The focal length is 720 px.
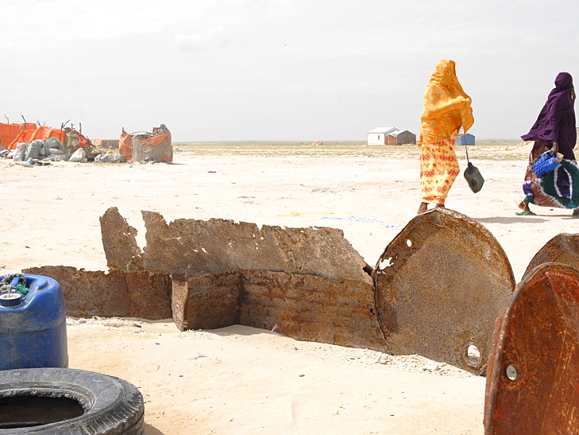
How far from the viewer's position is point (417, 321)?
461cm

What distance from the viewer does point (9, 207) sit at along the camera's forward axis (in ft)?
39.0

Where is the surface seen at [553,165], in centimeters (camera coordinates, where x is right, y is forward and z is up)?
(376, 1035, 74)

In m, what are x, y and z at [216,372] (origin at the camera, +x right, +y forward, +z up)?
(-0.44, 4.26, -0.93)

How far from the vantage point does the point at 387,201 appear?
42.8 feet

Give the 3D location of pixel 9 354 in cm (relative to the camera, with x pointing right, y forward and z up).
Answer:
(-146, 369, -71)

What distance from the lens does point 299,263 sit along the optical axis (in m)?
5.09

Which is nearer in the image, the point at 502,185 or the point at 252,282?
the point at 252,282

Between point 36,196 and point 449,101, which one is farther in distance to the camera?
point 36,196

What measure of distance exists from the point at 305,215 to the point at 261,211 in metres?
0.95

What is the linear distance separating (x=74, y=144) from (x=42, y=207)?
17588 mm

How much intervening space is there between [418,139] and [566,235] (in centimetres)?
627

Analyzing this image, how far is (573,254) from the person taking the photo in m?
3.63

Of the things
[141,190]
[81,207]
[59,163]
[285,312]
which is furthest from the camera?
[59,163]

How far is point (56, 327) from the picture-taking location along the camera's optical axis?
3787mm

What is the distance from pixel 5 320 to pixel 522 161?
2780 centimetres

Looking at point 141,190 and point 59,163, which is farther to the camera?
point 59,163

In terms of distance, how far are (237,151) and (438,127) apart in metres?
43.7

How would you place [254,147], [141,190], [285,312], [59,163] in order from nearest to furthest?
1. [285,312]
2. [141,190]
3. [59,163]
4. [254,147]

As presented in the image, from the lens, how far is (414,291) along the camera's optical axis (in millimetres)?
4622

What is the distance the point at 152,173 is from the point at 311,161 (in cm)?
1084

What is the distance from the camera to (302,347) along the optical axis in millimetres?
4852

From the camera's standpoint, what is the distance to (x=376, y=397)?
386 cm
